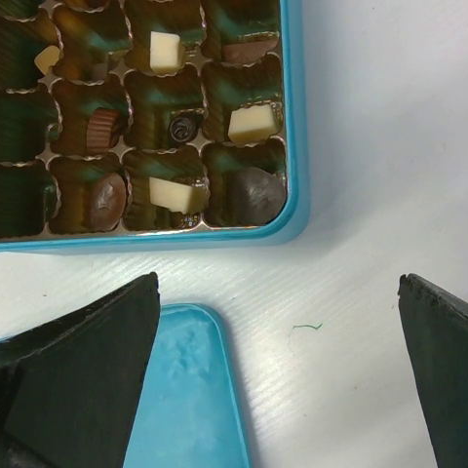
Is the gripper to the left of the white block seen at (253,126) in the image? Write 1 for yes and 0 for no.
0

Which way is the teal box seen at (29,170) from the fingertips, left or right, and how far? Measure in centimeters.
14.1 centimeters left

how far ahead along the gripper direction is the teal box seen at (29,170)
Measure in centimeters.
~9.7 centimeters

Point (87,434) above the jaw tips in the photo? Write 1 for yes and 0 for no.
0

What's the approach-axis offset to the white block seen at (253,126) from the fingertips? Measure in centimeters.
~10.7 centimeters

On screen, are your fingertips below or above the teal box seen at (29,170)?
below

